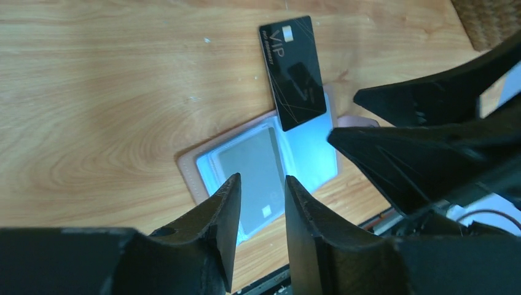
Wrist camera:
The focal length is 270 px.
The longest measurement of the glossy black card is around 8.4 cm.
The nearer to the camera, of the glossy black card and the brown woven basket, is the glossy black card.
